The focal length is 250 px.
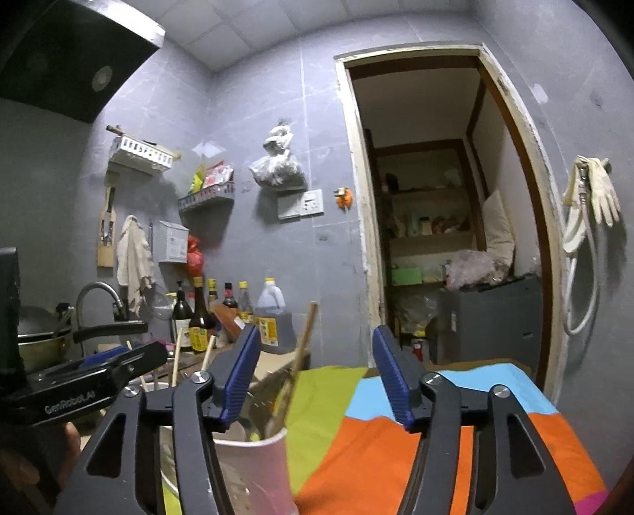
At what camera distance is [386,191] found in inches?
79.17

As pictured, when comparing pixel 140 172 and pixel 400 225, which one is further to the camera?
pixel 400 225

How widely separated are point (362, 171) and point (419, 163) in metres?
1.484

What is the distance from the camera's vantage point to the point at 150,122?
777 mm

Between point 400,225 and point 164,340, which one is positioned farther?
point 400,225

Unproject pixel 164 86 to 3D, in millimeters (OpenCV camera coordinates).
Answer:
(-737, -846, 818)

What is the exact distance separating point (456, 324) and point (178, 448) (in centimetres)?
124.1

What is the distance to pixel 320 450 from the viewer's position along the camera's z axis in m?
0.256

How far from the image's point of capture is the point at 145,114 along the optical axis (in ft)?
2.445

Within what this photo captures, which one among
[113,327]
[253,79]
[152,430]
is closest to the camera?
[152,430]

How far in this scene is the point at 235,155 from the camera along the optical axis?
100.8 centimetres

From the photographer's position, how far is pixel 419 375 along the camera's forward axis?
80 millimetres

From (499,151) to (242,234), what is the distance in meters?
1.568

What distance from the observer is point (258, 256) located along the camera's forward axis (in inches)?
36.20

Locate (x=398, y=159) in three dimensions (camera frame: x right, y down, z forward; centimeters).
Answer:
(74.1, -89.2, 203.9)

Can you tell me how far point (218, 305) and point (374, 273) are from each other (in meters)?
0.517

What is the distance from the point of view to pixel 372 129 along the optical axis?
1.951 m

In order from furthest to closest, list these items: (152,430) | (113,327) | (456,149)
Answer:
1. (456,149)
2. (113,327)
3. (152,430)

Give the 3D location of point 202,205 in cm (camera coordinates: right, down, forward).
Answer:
(-48.6, -22.4, 96.3)

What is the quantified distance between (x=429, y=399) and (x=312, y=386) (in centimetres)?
44.6

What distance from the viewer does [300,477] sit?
0.204m

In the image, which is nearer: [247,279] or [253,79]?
[247,279]

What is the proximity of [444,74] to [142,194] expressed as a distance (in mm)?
1834
